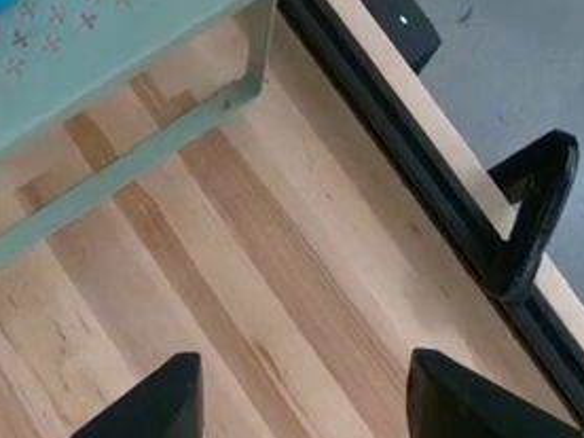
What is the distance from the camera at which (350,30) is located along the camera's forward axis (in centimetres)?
41.3

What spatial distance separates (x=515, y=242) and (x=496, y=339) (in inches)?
2.35

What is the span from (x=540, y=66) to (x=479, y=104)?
0.147 meters

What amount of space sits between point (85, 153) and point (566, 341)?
28.5 centimetres

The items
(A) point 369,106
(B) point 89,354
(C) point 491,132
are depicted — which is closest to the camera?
(B) point 89,354

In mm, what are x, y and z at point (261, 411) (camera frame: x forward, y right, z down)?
(368, -17, 105)

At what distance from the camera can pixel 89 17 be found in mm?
257

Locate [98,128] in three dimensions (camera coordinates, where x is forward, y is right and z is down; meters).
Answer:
(0.387, -0.111, -0.052)

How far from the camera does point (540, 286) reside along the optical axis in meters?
0.384

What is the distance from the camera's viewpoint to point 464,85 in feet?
4.381

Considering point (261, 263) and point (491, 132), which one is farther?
point (491, 132)

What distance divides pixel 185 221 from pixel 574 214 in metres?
1.094

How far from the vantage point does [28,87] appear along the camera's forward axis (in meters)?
0.249

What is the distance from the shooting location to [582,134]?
134.3cm

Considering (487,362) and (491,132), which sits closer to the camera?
(487,362)

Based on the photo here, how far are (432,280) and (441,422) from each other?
0.310 meters

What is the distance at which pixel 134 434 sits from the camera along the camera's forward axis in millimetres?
73

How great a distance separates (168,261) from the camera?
37.7 cm

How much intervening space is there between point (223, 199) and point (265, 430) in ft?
0.426

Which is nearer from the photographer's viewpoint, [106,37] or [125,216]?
[106,37]

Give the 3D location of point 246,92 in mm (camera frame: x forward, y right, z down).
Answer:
(398, -27, -72)

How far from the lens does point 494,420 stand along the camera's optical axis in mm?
79

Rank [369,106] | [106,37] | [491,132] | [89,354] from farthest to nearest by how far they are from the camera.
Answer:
[491,132] > [369,106] > [89,354] > [106,37]
